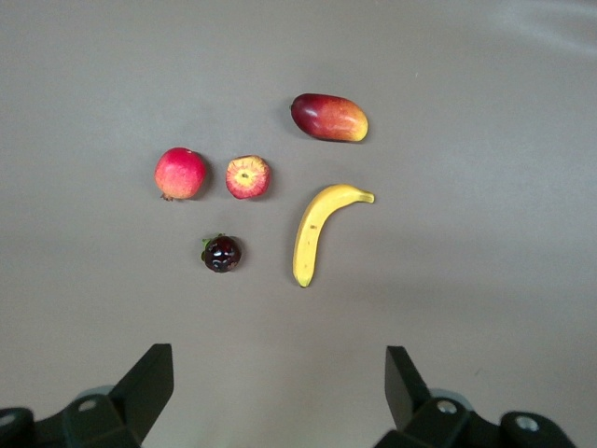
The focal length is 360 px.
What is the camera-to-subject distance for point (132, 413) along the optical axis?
0.385 feet

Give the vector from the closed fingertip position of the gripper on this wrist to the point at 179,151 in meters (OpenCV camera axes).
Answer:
(-0.175, -0.178, 0.384)

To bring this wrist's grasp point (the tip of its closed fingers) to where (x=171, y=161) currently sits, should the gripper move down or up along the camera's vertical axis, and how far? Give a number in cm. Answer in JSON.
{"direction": "up", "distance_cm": 16.1}

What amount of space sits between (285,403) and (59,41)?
72.5 cm

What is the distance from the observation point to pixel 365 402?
0.66 metres

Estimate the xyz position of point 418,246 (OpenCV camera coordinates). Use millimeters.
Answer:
(200, 32, 617)

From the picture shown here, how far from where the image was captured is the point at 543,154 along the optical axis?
59.2cm

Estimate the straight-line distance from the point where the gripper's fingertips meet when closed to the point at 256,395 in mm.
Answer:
555

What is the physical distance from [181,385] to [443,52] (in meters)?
0.73

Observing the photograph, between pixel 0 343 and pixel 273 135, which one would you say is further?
pixel 0 343

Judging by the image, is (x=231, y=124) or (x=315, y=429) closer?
(x=231, y=124)

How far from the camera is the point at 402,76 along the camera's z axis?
1.904ft

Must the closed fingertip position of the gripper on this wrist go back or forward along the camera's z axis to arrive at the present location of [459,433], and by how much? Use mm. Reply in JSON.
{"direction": "back", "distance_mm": 70}

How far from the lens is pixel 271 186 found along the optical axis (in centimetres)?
60.8

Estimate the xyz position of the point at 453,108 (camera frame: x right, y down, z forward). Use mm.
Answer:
(248, -194, 586)

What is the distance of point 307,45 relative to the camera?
0.58 m

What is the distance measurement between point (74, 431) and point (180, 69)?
1.956 ft

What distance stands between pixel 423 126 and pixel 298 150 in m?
0.21

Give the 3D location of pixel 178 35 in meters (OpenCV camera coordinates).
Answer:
(-0.197, -0.308, 0.576)

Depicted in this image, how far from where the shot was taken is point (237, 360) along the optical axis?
64.9 centimetres

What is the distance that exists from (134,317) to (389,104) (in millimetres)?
572

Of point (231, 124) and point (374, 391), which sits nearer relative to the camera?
point (231, 124)

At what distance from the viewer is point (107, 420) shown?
0.314ft

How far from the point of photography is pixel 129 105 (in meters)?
0.59

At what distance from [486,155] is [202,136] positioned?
0.47 metres
